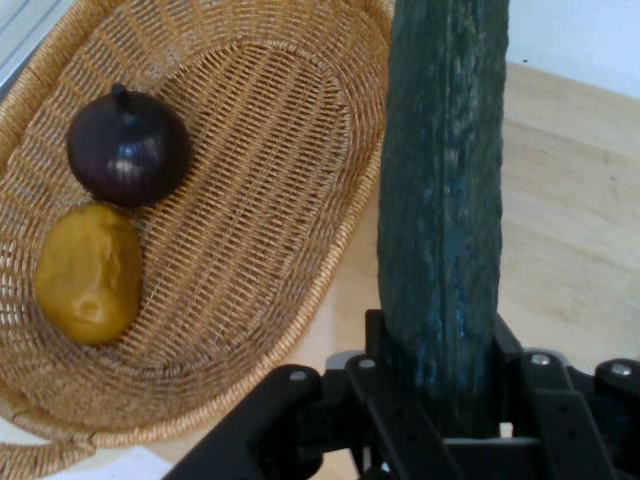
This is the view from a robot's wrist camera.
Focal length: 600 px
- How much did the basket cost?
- The photo can't tell that.
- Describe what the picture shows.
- A black gripper holds a dark green cucumber beside a woven basket that contains a dark purple onion and a yellow-brown potato-like item on a light wooden surface.
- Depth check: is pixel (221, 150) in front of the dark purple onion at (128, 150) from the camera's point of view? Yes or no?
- no
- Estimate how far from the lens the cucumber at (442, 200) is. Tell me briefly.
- It's about 14.6 cm away.
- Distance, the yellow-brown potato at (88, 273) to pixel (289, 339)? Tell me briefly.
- approx 14.6 cm
